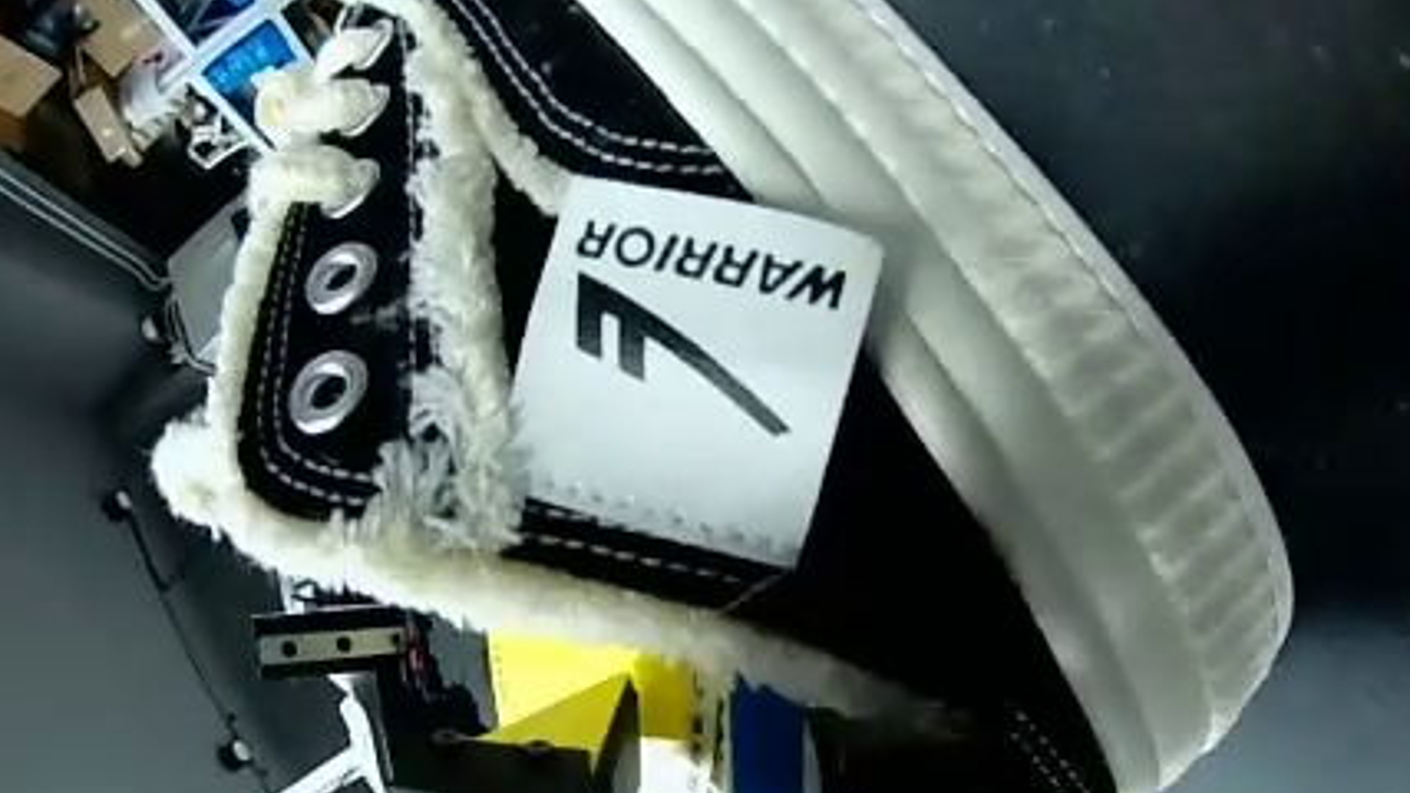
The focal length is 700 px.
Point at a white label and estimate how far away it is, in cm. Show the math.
Pixel: (695, 338)
Edges: (640, 531), (729, 203)
Apparent size = √((729 - 640)² + (531 - 203)²) = 340 px
True size ≈ 3.5 cm
Depth = focal length · true size / apparent size = 700 · 3.5 / 340 = 7.2 cm
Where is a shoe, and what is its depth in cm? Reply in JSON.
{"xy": [1038, 563], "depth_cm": 6.9}
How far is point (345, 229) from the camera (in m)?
0.089
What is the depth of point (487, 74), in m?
0.090
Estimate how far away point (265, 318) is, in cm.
8.2
